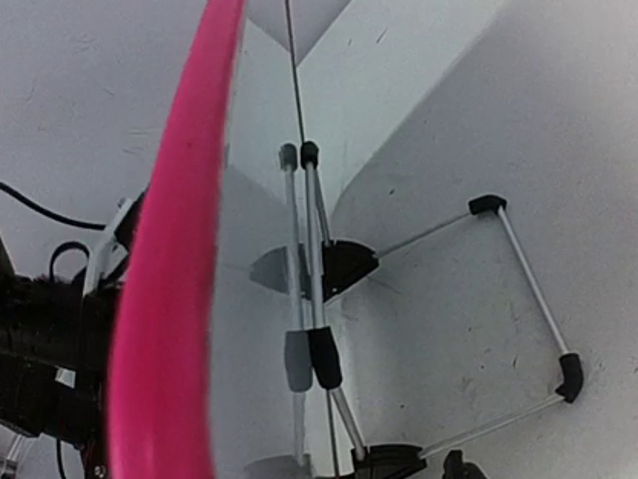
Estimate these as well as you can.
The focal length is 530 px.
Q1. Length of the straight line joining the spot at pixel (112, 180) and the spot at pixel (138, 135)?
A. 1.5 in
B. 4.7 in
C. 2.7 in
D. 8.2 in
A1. C

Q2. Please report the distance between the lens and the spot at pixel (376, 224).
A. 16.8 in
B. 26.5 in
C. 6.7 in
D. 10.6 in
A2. A

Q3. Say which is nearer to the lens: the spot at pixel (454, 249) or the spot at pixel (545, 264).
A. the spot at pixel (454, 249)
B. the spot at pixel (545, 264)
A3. B

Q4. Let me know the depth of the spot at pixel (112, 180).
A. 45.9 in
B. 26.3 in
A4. B

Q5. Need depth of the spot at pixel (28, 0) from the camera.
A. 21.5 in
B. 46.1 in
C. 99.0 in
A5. A

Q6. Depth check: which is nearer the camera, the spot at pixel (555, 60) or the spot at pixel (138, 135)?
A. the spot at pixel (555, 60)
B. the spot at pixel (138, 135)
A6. A

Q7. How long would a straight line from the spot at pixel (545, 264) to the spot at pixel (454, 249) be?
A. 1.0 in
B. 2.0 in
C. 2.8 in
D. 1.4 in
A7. C

